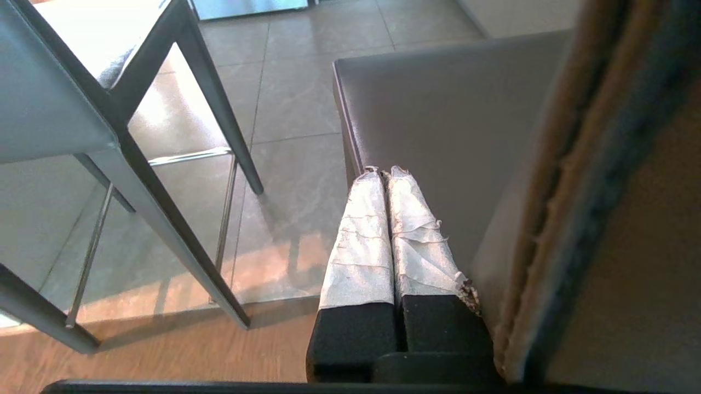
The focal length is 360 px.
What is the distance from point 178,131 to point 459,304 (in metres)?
1.469

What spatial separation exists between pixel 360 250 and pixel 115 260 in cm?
110.4

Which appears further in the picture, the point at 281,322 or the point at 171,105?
the point at 171,105

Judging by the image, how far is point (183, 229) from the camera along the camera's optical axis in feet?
1.847

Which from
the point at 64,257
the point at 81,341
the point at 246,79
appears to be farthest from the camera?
the point at 246,79

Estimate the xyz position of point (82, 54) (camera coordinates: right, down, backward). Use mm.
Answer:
(-359, -197, -466)

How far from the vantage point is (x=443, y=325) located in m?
0.076

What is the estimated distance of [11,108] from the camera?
14.00 inches

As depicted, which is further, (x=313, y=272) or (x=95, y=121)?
(x=313, y=272)

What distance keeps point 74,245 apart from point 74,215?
0.106 m

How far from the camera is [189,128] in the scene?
4.442 feet

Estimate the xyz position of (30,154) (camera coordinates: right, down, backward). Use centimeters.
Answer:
(-37.2, -5.6, -40.5)

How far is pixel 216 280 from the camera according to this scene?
0.669m

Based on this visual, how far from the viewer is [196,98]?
4.912ft

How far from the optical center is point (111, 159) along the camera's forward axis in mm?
430

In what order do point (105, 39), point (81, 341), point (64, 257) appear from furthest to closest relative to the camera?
point (64, 257)
point (81, 341)
point (105, 39)

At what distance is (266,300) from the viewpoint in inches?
33.52

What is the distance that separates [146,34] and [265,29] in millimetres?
1532

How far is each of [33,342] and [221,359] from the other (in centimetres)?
47.8

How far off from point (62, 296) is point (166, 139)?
633 mm

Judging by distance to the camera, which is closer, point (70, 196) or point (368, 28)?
point (70, 196)

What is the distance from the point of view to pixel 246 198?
107.9cm

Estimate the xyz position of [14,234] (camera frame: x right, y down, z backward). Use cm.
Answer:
(-84.1, 7.9, -87.3)
